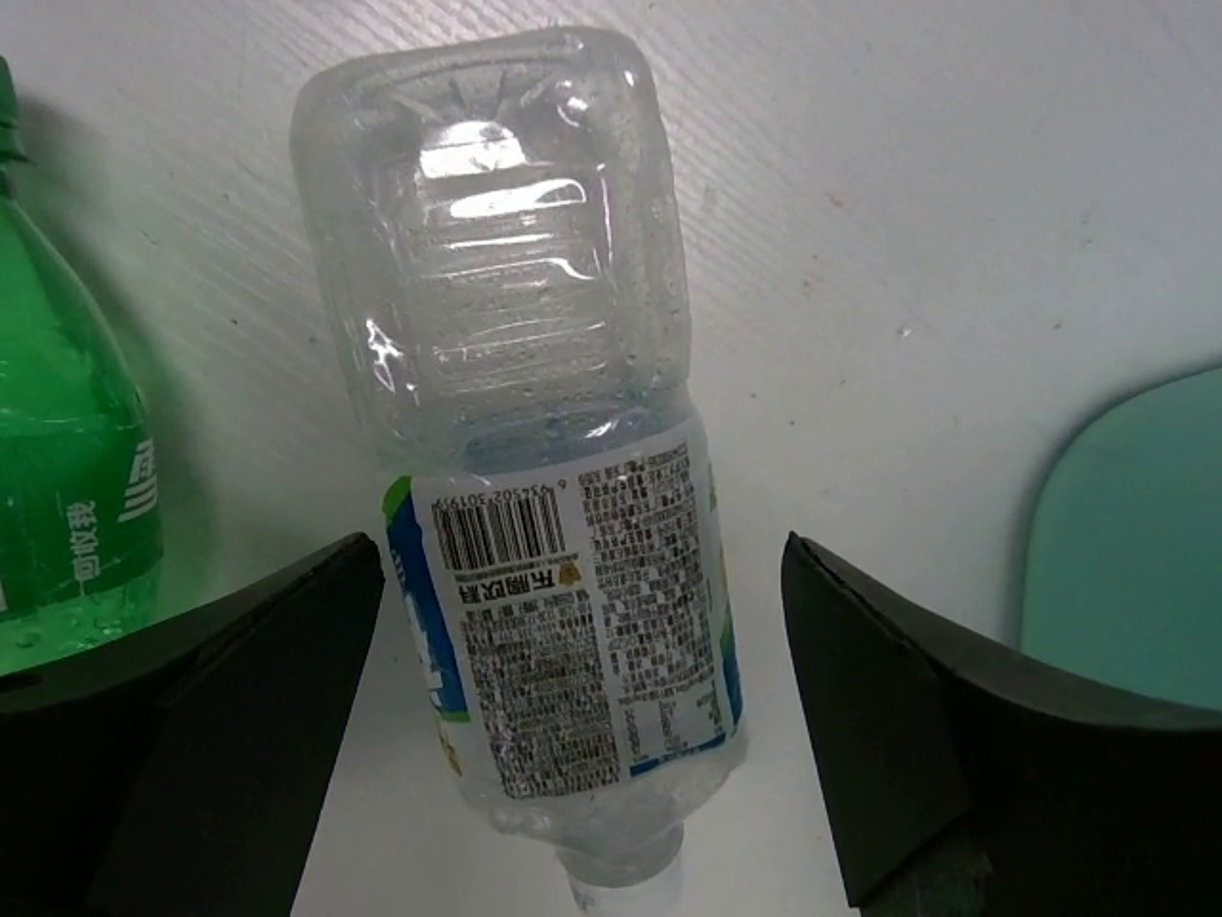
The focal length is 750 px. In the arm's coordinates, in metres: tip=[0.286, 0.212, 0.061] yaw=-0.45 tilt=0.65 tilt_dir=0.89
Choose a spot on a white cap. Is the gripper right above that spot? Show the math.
White cap: pixel (669, 889)
Going straight down, the gripper lands at: (579, 553)
Error right in the picture ≈ 0.037 m
Error up in the picture ≈ -0.141 m
Picture right, in the arm's axes = (cos(yaw), sin(yaw)) = (cos(-0.45), sin(-0.45)) = (0.900, -0.435)
Picture up, in the arm's axes = (-sin(yaw), cos(yaw)) = (0.435, 0.900)
Move = error right × picture right + error up × picture up = 0.037 × (0.900, -0.435) + (-0.141) × (0.435, 0.900) = (-0.028, -0.143) m
Goal = tip + move = (0.286, 0.212) + (-0.028, -0.143) = (0.258, 0.069) m
Length of the move = √((-0.028)² + (-0.143)²) = 0.146 m
Lined up (within 0.02 m)? 0.146 ≥ 0.02, so no
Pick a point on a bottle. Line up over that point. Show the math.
Bottle: pixel (485, 182)
Going straight down, the gripper lands at: (579, 553)
Error right in the picture ≈ -0.016 m
Error up in the picture ≈ 0.074 m
Picture right, in the arm's axes = (cos(yaw), sin(yaw)) = (cos(-0.45), sin(-0.45)) = (0.900, -0.435)
Picture up, in the arm's axes = (-sin(yaw), cos(yaw)) = (0.435, 0.900)
Move = error right × picture right + error up × picture up = -0.016 × (0.900, -0.435) + 0.074 × (0.435, 0.900) = (0.018, 0.074) m
Goal = tip + move = (0.286, 0.212) + (0.018, 0.074) = (0.304, 0.286) m
Length of the move = √(0.018² + 0.074²) = 0.076 m
Lined up already (within 0.02 m)? 0.076 ≥ 0.02, so no
